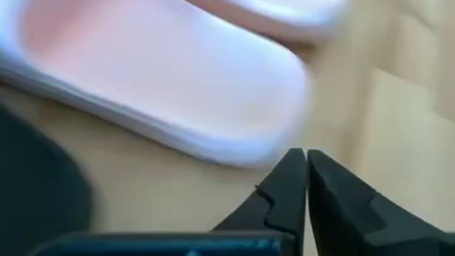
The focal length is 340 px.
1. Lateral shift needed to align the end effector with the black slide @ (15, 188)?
Looks like 127 millimeters to the left.
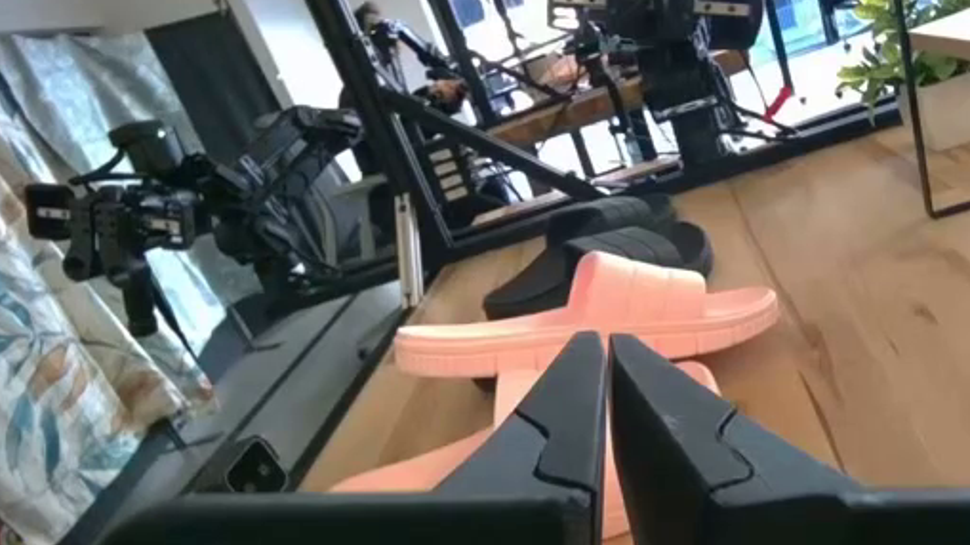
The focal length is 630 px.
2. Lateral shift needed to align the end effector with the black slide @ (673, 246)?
Looks like 82 millimeters to the right.
